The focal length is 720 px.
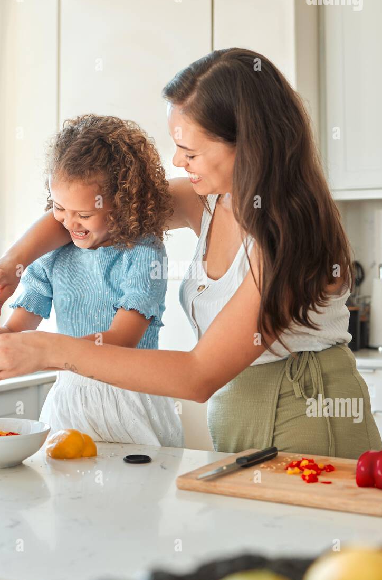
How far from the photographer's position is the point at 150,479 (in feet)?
3.93

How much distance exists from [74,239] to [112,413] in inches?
15.2

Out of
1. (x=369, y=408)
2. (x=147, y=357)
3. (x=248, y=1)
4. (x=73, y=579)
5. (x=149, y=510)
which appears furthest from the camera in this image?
(x=248, y=1)

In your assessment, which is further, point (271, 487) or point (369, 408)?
point (369, 408)

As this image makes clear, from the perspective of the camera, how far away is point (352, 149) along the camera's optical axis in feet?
10.6

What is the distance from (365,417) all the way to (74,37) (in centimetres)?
264

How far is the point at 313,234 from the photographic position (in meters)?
1.29

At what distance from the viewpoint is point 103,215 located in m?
1.54

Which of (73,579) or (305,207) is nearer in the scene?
(73,579)

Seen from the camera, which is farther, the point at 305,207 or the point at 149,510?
the point at 305,207

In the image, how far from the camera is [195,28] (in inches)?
125

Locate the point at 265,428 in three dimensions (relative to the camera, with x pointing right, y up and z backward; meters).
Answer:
(0.15, -0.28, -1.43)

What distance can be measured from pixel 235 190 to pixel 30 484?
626 mm

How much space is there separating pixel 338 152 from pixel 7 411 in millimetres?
1823

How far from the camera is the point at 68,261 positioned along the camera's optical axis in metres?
1.65

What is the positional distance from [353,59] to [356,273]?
1002mm

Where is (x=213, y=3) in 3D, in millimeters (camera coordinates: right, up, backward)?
(98, 1252, -3155)

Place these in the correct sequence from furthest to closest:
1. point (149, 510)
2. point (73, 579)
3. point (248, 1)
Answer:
1. point (248, 1)
2. point (149, 510)
3. point (73, 579)

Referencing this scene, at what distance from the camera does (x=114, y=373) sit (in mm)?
1258

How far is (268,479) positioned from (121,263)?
2.11ft

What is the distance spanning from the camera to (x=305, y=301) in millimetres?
1288

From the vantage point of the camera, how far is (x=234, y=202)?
1.32 meters

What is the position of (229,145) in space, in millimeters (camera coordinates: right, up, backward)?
(73, 273, -1364)
